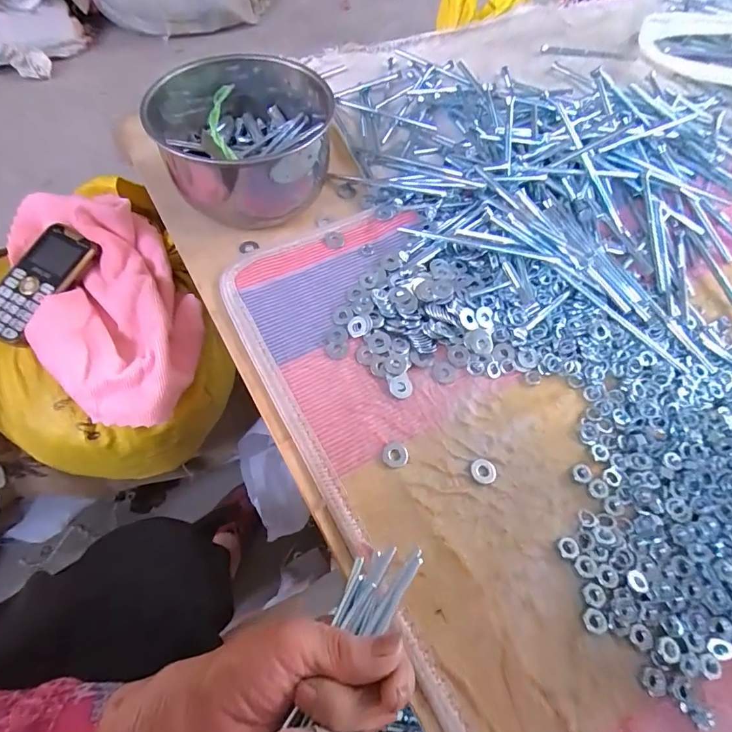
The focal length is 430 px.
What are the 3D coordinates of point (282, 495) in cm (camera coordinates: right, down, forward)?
(-11.4, 17.2, 58.5)

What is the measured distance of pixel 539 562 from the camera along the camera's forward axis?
0.296 meters

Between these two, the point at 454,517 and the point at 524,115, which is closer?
the point at 454,517

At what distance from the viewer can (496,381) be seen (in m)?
0.359

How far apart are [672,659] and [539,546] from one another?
0.300 feet

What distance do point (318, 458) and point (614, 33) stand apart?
2.838ft

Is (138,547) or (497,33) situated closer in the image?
(138,547)

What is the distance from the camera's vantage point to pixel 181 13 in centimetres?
137.8

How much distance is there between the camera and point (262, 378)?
34.6cm

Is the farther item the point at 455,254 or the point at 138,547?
the point at 455,254

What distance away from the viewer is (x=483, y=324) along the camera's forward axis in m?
0.374

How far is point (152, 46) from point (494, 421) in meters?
1.672

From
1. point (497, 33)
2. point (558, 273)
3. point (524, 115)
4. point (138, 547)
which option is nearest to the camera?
point (138, 547)

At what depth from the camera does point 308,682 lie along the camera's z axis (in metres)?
0.221

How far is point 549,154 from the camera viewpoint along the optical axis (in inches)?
17.77

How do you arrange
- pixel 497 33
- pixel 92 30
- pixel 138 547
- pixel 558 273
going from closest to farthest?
pixel 138 547 → pixel 558 273 → pixel 497 33 → pixel 92 30

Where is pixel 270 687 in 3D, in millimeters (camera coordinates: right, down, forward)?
(-48, 160, 220)

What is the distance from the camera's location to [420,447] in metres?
0.325

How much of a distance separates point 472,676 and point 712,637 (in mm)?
153

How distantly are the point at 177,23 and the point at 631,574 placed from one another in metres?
1.828

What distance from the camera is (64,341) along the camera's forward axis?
0.403 meters

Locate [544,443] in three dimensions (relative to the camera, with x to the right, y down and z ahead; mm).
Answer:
(137, 59, 339)

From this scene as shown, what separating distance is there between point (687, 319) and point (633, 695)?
0.301 meters
